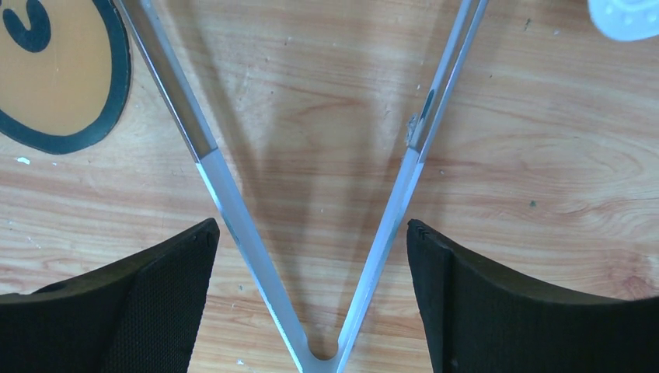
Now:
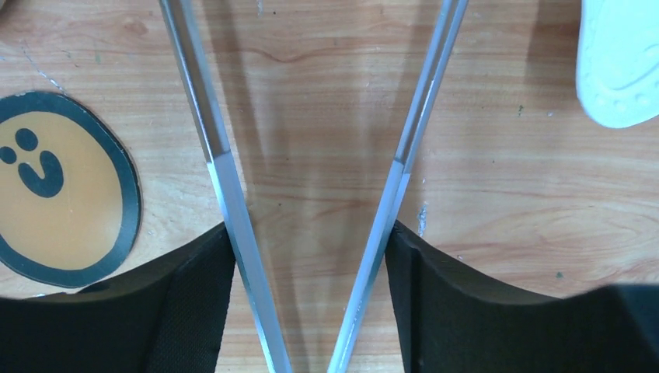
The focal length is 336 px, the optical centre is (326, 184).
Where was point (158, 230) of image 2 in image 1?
[146, 105]
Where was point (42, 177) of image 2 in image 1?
[28, 28]
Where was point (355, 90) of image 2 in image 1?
out of view
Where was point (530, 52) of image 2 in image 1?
out of view
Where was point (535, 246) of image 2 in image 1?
[516, 171]
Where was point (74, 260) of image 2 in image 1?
[59, 125]
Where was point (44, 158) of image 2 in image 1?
[31, 5]
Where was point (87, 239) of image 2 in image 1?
[72, 104]
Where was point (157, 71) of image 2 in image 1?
out of view
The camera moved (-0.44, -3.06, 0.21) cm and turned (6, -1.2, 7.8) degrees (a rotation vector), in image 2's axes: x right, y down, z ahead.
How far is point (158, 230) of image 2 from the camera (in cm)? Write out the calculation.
Match in image 1: (146, 105)
Lens distortion: small
With the camera's turn undone = (146, 105) rotated by (-6, 1.2, -7.8) degrees = (151, 166)
Parallax in y = 166 - 230 = -64 px
Pixels from centre = 166 - 184 = -18 px
Depth = (focal length * move down - pixels from centre * move ahead) / parallax = (336 * (-3.06) - (-18) * 0.21) / (-64) = (-1028.16 - (-3.78)) / (-64) = -1024.38 / (-64) = 16.0 cm
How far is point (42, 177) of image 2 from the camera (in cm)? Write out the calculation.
Match in image 1: (28, 28)
Lens distortion: small
With the camera's turn undone = (28, 28) rotated by (-6, 1.2, -7.8) degrees = (35, 110)
Parallax in y = 110 - 177 = -67 px
Pixels from centre = 110 - 184 = -74 px
Depth = (focal length * move down - pixels from centre * move ahead) / parallax = (336 * (-3.06) - (-74) * 0.21) / (-67) = (-1028.16 - (-15.54)) / (-67) = -1012.62 / (-67) = 15.1 cm
